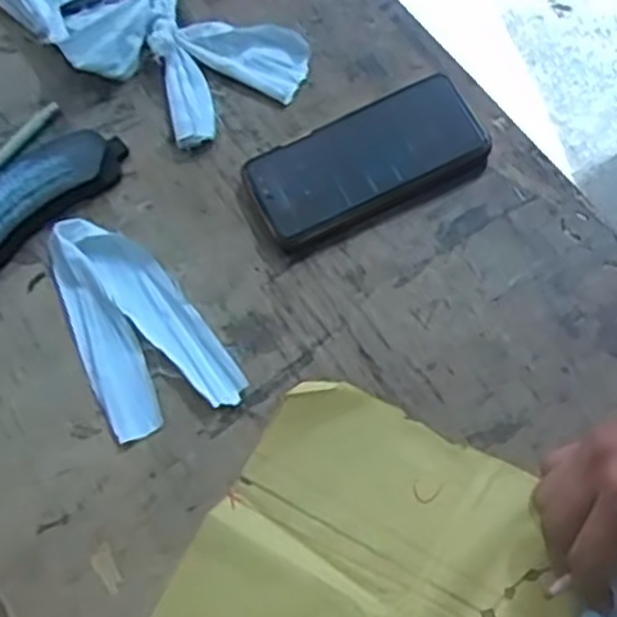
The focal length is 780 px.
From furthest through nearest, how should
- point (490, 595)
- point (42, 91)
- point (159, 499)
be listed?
1. point (42, 91)
2. point (159, 499)
3. point (490, 595)

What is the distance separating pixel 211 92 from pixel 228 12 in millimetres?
75

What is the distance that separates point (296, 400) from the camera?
50.4cm

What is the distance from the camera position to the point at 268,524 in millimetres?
484

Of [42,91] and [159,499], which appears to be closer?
[159,499]

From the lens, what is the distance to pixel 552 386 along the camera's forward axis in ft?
1.567

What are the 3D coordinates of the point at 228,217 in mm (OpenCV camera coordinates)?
(-51, -64, 582)

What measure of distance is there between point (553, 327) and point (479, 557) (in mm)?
154

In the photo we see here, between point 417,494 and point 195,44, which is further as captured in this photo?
point 195,44

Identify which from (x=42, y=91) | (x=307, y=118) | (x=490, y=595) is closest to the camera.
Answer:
(x=490, y=595)

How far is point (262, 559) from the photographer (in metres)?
0.475

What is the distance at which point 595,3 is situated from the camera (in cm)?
167.2

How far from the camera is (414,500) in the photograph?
46.7cm

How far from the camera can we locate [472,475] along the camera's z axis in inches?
18.34

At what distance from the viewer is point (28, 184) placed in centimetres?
61.7

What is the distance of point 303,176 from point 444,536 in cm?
26.8

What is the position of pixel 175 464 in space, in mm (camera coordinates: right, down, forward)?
(-78, 98, 517)

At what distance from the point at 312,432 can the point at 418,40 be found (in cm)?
32.4

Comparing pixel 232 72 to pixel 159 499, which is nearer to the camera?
pixel 159 499

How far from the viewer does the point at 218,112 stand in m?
0.625

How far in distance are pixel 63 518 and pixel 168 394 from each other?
9.5 centimetres

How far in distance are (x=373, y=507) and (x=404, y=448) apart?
4.0 cm

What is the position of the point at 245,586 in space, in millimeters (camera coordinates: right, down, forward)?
(-33, 161, 470)
